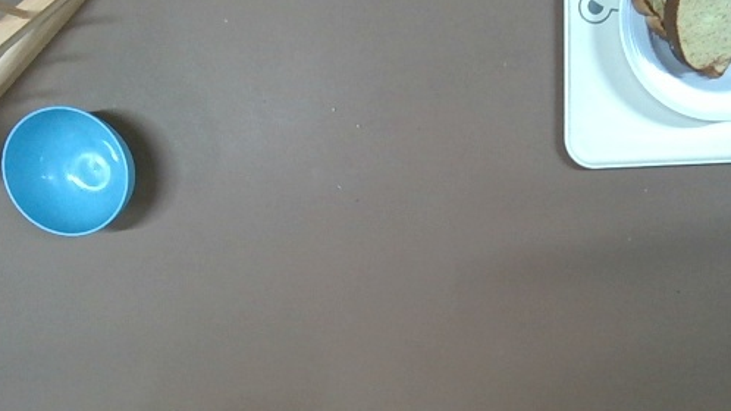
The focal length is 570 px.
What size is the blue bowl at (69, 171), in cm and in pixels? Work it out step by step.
True size ≈ 13.1 cm
Edge pixels: (19, 123), (113, 217)
Size in the image = √((113 - 19)² + (217 - 123)²) = 133 px
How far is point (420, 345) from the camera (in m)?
0.670
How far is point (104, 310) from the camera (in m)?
0.669
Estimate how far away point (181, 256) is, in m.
0.657
